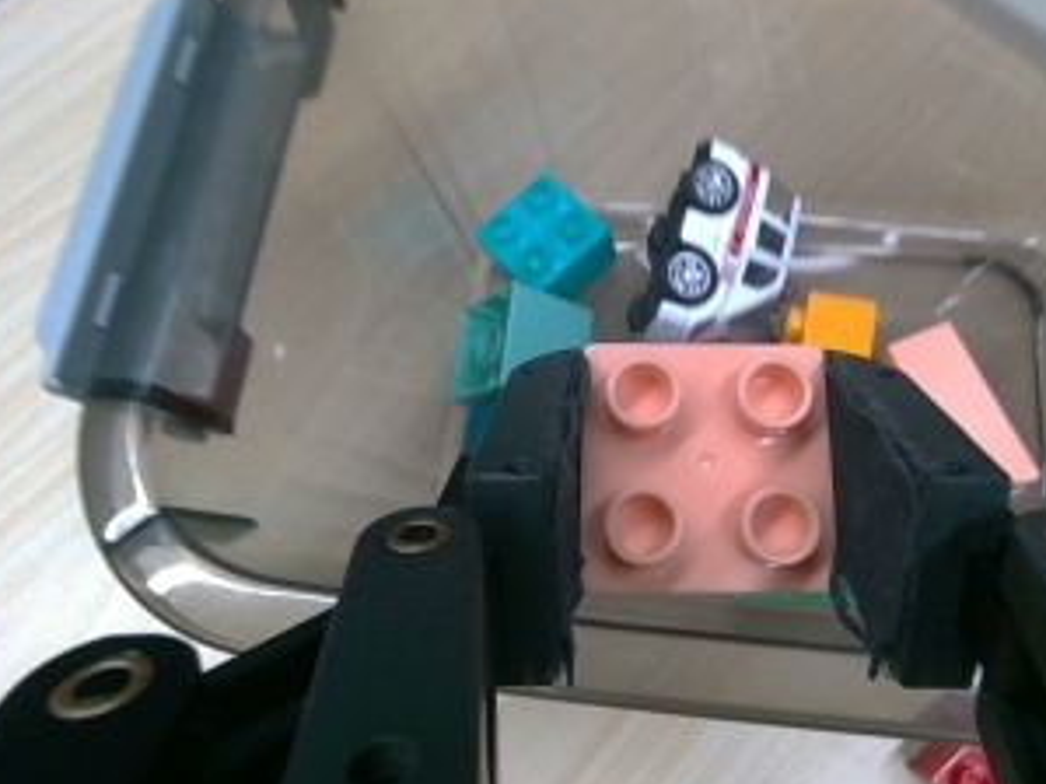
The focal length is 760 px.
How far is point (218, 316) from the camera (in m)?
0.129
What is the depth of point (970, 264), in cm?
25.3
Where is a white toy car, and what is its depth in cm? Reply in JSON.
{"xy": [725, 243], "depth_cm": 21.0}
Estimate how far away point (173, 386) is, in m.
0.119
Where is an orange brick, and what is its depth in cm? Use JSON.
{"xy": [841, 327], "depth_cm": 21.1}
